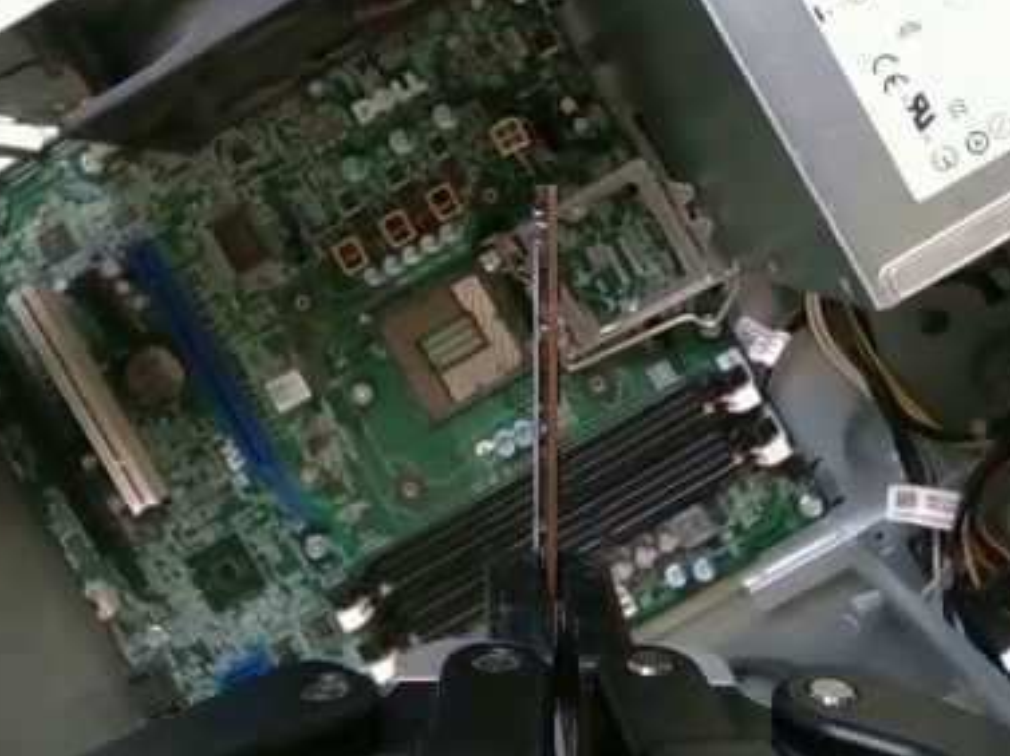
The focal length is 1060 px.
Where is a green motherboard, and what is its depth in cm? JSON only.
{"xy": [296, 301], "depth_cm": 36.6}
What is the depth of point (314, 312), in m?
0.366
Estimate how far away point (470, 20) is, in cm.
36.1
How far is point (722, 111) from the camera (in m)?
0.255
